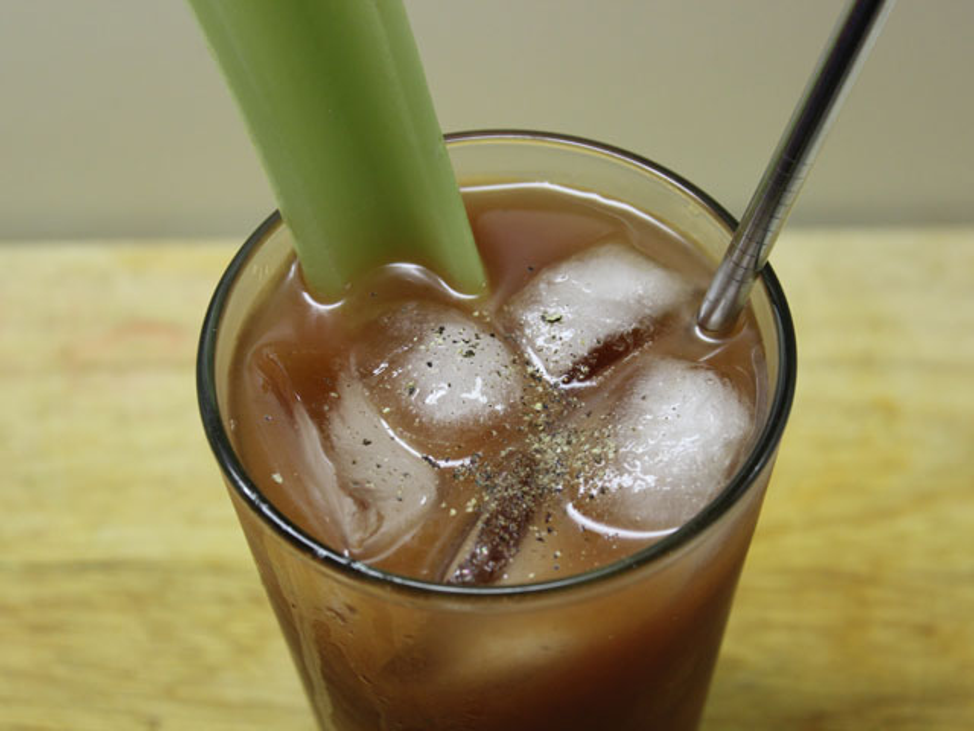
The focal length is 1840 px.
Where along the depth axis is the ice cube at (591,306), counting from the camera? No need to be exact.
28cm

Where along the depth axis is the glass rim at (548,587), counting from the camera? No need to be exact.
23cm

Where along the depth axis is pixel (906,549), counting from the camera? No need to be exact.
35cm

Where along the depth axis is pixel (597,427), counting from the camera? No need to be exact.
26cm

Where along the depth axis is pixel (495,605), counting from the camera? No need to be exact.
23cm

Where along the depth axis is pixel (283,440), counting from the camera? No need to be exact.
26cm

